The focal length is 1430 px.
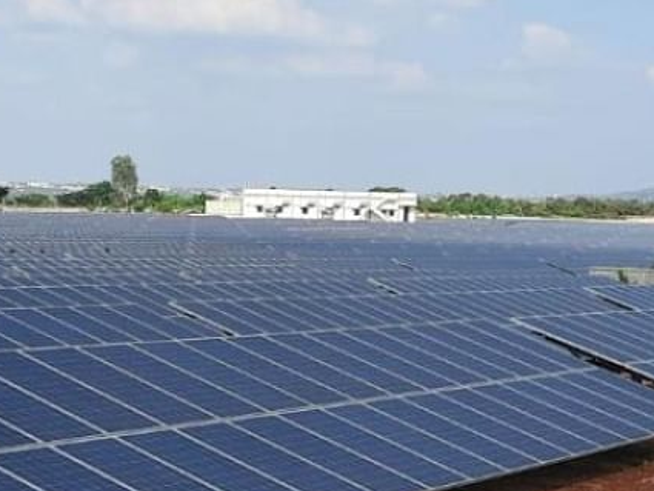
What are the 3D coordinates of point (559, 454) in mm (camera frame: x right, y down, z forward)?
(3478, 3170, 21891)

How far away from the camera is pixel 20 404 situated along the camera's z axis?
17.6 metres

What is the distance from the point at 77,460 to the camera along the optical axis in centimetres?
1595

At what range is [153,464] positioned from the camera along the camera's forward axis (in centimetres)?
1650

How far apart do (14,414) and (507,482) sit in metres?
9.44

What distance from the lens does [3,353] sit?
20.1m

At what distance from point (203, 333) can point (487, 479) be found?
21.9ft

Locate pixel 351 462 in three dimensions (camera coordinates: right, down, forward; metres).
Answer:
(0.31, 2.85, 18.75)

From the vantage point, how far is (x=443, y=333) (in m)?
28.5

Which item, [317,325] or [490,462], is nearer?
[490,462]

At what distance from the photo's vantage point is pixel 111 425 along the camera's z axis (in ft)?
57.5

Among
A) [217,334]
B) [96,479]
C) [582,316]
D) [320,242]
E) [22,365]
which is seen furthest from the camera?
[320,242]

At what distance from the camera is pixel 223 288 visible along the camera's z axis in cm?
3423

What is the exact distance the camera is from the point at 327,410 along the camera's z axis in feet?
68.4

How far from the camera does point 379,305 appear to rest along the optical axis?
104ft

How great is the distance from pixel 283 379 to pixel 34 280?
14618 millimetres

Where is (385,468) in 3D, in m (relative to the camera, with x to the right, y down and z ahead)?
(0.76, 2.94, 18.86)

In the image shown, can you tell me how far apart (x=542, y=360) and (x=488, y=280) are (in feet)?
50.9

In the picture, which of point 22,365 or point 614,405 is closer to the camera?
point 22,365

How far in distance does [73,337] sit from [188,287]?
37.9 ft

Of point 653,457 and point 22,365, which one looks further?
point 653,457

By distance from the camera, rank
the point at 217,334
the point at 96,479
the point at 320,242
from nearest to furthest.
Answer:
the point at 96,479
the point at 217,334
the point at 320,242

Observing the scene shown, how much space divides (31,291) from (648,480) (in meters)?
13.2
